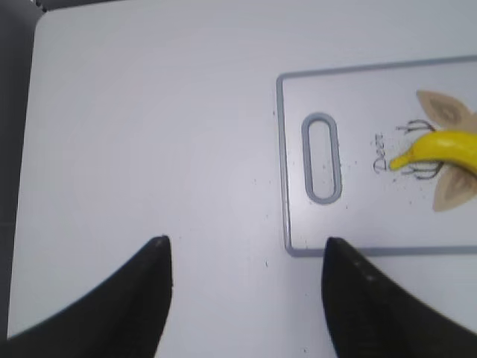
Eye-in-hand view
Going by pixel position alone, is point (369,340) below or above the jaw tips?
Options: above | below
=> below
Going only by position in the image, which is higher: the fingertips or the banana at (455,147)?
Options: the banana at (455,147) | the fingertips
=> the banana at (455,147)
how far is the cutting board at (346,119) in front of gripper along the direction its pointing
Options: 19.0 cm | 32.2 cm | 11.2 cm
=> 32.2 cm
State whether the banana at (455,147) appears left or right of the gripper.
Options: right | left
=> right
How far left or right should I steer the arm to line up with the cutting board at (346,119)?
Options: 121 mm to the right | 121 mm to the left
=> 121 mm to the right
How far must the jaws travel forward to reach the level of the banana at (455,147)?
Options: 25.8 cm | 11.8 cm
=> 25.8 cm
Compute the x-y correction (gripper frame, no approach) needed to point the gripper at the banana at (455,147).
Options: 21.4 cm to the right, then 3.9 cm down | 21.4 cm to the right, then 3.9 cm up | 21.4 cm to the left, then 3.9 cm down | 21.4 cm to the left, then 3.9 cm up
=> 21.4 cm to the right, then 3.9 cm down
